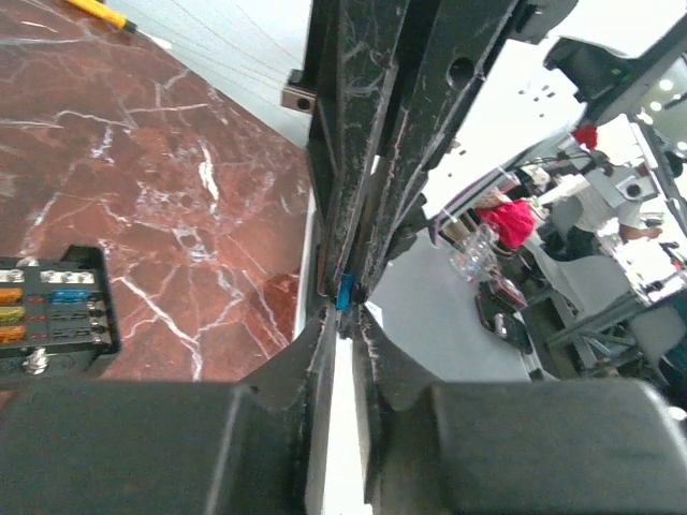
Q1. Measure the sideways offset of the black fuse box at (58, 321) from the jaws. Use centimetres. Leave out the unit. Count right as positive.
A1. -17.0

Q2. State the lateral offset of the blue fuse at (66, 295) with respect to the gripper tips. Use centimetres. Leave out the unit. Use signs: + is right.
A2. -17.0

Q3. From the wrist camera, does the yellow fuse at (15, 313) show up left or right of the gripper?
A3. left

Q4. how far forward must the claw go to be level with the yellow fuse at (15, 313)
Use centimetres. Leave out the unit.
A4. 4.5

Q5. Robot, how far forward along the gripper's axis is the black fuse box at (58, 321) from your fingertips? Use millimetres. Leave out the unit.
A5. 52

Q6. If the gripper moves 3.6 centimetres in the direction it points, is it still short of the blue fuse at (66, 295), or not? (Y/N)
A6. Y.

